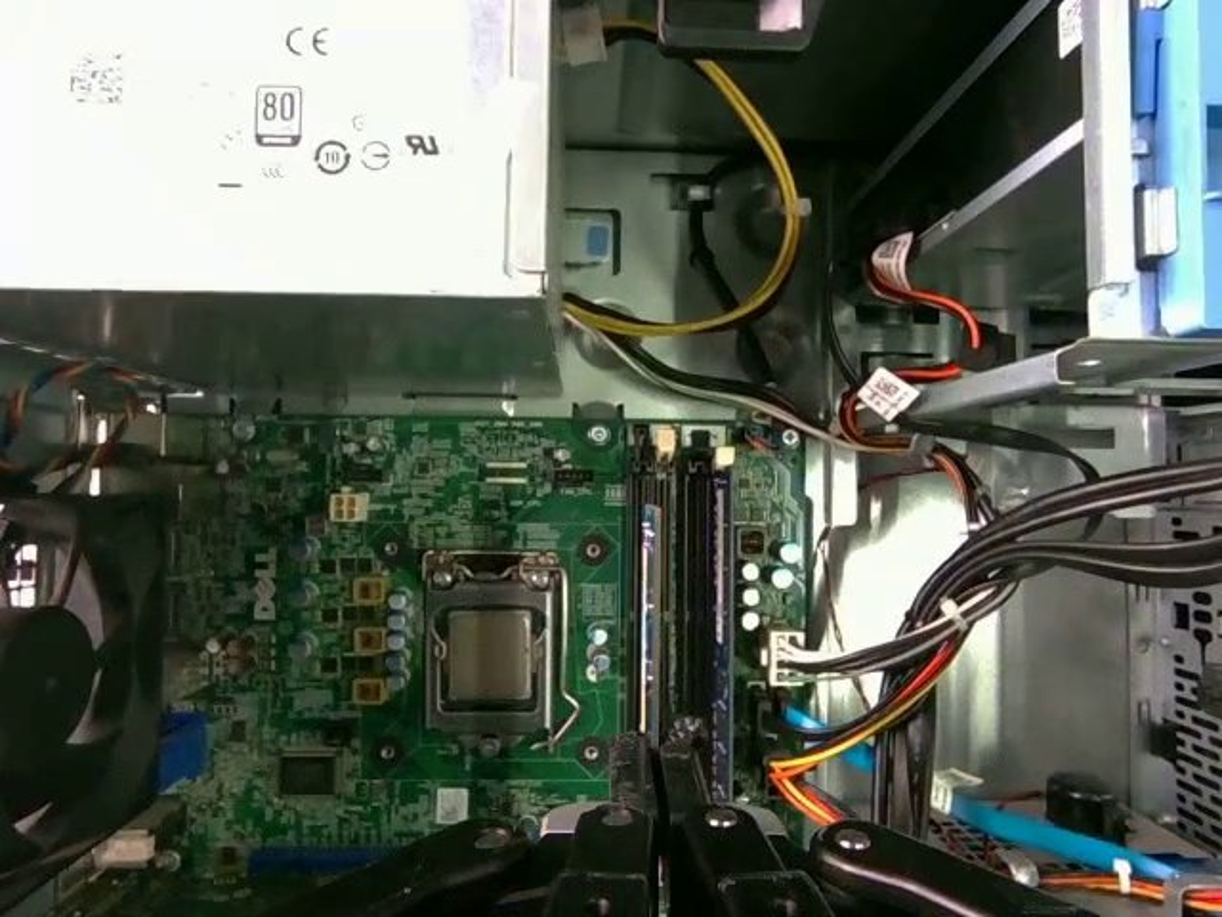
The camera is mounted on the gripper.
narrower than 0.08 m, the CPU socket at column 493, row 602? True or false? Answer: true
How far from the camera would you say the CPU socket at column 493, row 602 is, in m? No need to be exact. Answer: 0.28
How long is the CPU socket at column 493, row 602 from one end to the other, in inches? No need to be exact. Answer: 3
